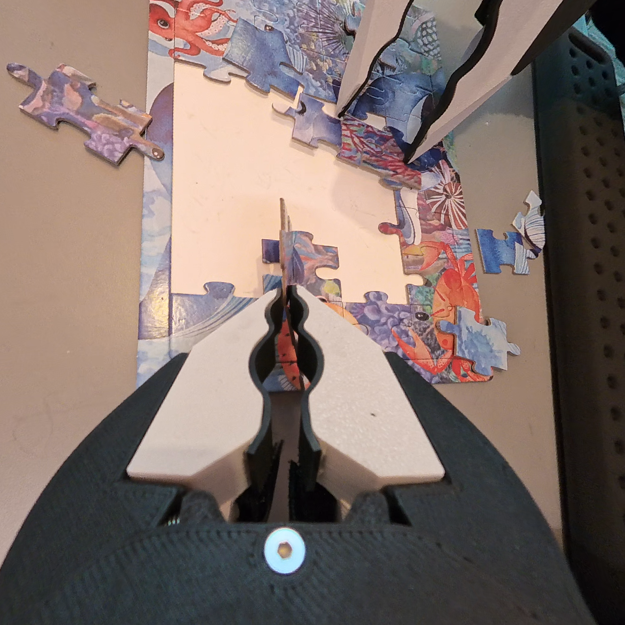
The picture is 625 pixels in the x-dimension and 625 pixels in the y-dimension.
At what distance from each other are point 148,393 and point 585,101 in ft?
1.386

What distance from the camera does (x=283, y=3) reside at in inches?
8.89

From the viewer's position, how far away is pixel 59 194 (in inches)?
5.60

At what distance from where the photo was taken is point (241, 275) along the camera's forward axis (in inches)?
6.70

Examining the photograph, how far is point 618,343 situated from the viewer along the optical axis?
25.7 cm

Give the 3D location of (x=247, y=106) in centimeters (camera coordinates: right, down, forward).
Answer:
(-4.1, -12.2, 19.7)

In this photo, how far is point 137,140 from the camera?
6.38 inches

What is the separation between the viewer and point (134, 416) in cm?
7.1

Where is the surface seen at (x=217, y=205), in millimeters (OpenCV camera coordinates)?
(-53, -57, 173)

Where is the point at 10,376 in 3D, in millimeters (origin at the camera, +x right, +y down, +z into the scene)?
(-122, 26, 120)

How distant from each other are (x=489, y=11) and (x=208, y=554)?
0.826 feet

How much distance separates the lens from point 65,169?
146mm

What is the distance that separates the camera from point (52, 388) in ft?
0.408

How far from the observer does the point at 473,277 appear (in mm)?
241

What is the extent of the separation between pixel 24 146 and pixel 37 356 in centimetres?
9.6

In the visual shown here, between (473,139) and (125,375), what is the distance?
0.983 feet

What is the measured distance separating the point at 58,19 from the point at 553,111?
36.9 cm

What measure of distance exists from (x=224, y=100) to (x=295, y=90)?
0.159 feet
